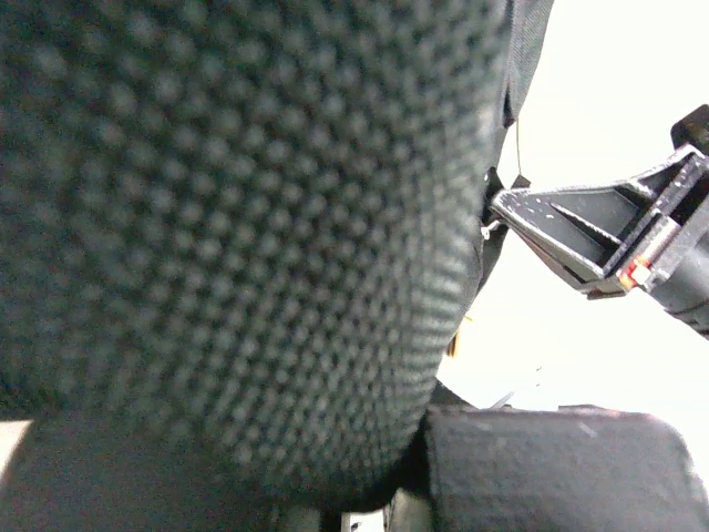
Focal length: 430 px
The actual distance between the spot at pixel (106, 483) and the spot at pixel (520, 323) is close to 69.2 centimeters.
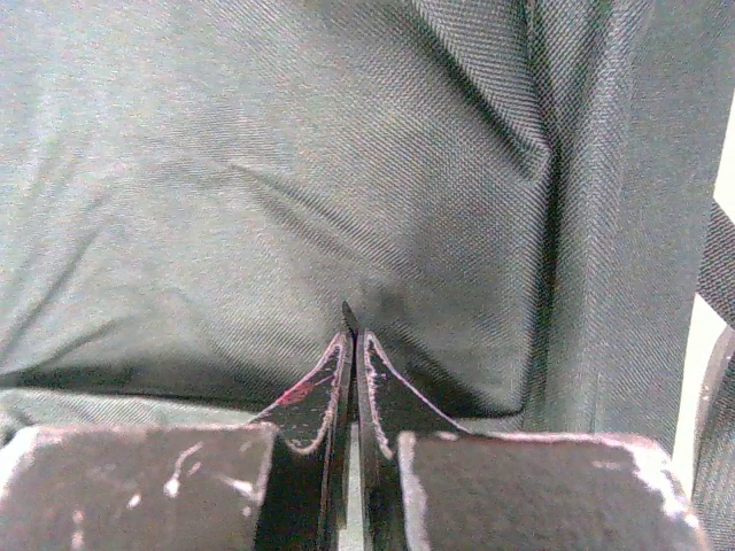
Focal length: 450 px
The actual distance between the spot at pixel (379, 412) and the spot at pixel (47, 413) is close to 17.5 centimeters.
